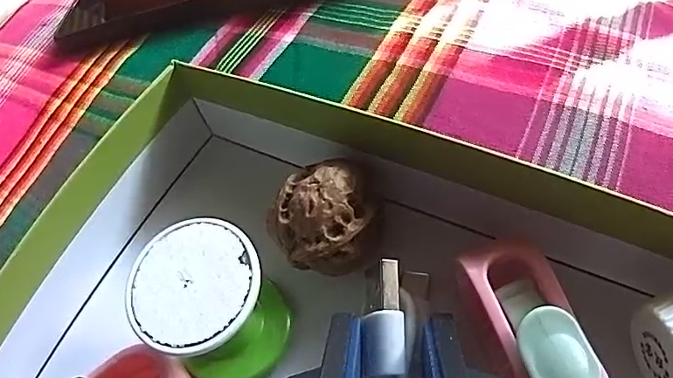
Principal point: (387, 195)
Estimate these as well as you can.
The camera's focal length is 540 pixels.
Question: Express the location of the walnut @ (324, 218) relative to the camera as a 3D vector in cm, with the axes being x right, y down, z forward.
Answer: (-1.4, 0.5, 12.5)

